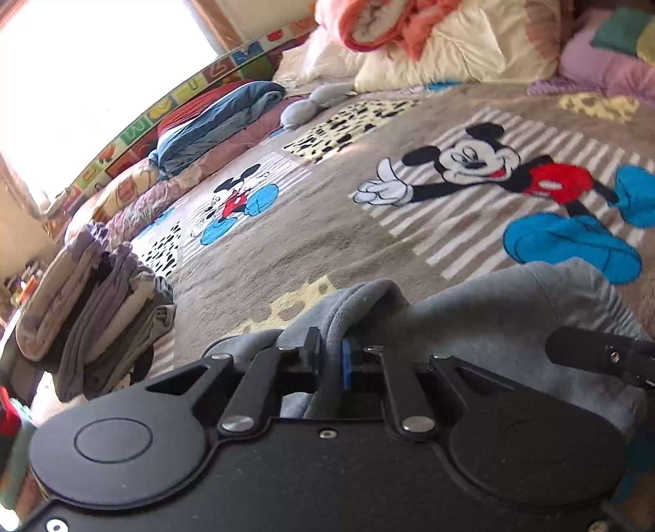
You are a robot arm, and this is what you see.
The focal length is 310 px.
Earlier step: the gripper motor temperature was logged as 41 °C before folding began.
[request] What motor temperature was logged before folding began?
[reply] 41 °C
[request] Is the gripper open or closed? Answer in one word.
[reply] Open
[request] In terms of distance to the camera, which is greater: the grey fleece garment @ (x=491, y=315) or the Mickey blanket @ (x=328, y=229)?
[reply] the Mickey blanket
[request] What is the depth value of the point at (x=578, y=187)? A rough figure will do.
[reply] 23 cm
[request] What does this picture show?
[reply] A black gripper is in front of a grey piece of fabric on a bed with a cartoon-print blanket, with folded clothes and pillows around it.
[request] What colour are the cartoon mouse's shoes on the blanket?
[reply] The shoes are blue.
